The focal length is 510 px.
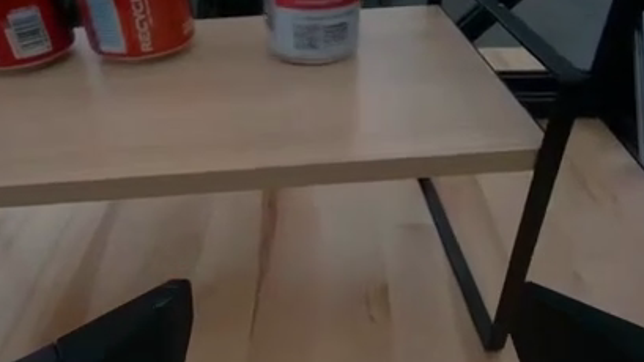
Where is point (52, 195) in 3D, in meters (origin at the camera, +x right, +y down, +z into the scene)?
(-0.118, 0.007, 0.219)

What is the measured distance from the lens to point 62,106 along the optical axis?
272mm

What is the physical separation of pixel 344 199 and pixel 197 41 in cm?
17.5

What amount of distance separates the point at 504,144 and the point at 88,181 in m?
0.183

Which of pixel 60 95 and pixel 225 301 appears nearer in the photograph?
pixel 60 95

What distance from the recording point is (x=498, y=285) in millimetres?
351

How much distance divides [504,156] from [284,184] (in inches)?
3.88

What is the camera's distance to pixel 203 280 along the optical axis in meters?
0.362

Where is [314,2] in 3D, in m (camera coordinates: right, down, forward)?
(-0.005, -0.096, 0.283)

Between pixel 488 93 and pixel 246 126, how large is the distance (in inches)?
4.99

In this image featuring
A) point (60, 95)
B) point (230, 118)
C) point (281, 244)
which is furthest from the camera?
point (281, 244)

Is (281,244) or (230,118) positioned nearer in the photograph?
(230,118)

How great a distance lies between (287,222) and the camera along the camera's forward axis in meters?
0.411

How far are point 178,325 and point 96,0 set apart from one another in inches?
9.91

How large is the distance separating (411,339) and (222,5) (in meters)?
0.314

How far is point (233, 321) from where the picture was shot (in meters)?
0.330

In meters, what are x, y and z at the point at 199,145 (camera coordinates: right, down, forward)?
(-0.057, -0.016, 0.238)

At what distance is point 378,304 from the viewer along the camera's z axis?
341mm

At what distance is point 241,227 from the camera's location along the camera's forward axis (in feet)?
1.341

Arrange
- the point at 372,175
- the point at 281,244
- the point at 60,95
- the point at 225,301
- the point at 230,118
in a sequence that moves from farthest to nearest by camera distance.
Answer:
the point at 281,244
the point at 225,301
the point at 60,95
the point at 230,118
the point at 372,175

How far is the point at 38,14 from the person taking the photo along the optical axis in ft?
0.965

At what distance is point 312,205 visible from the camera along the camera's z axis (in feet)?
1.410

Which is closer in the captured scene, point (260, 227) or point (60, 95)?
point (60, 95)
